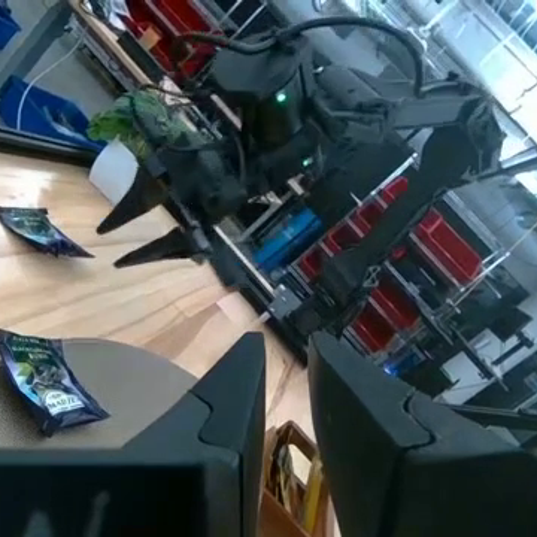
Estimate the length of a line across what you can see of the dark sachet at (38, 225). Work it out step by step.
Physical size: about 7.6 cm
Opposite edges: (11, 207), (83, 257)
Size in pixels = sqrt((83 - 11)^2 + (257 - 207)^2) = 88 px
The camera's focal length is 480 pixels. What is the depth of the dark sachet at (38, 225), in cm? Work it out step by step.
Depth = focal length * physical size / size in pixels = 480 * 7.6 / 88 = 41.5 cm
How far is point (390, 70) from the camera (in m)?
4.46
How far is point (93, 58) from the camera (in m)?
3.88
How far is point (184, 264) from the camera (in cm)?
66.6
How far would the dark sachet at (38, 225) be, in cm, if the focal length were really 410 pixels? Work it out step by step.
Depth = focal length * physical size / size in pixels = 410 * 7.6 / 88 = 35.4 cm
